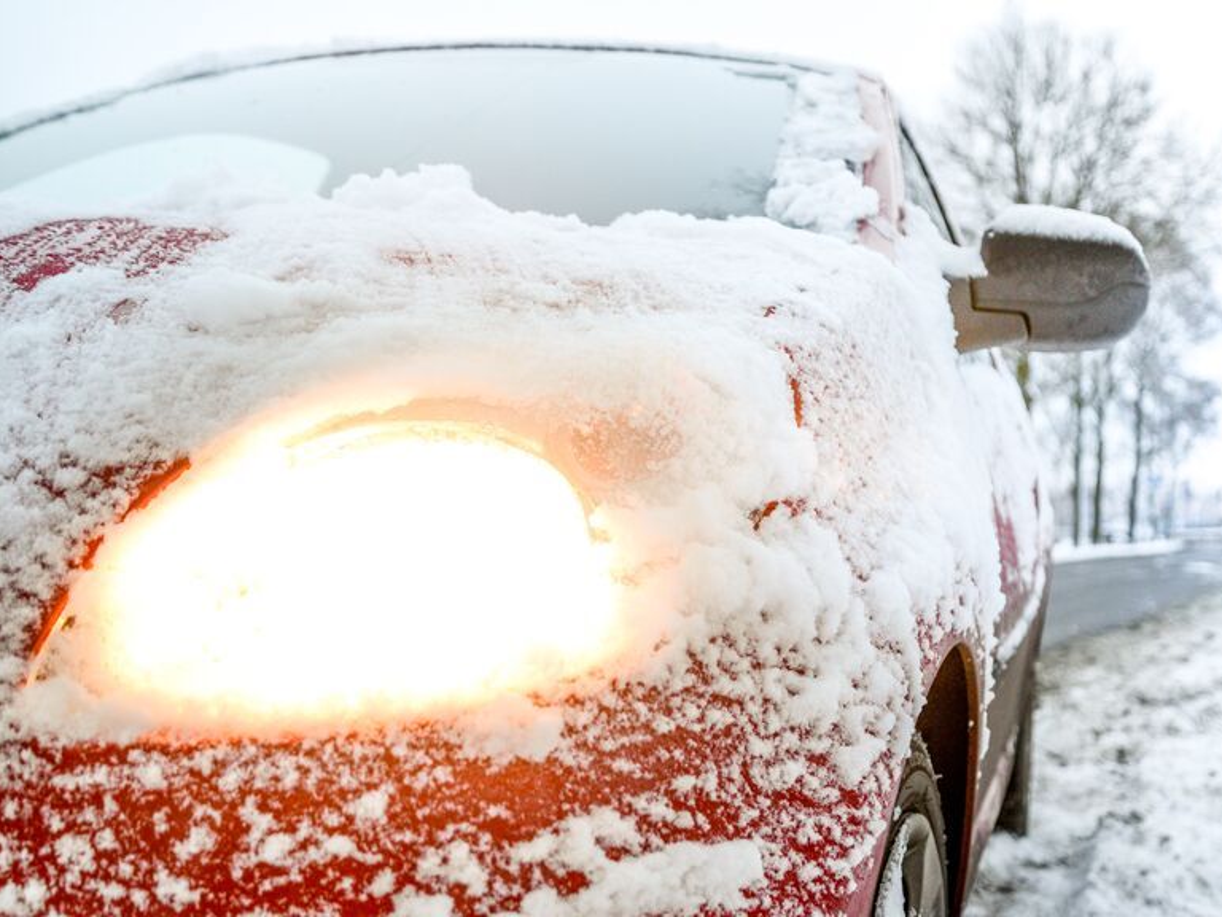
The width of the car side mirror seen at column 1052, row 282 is 25.1 cm.
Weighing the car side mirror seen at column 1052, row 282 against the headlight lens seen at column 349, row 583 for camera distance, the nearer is the headlight lens.
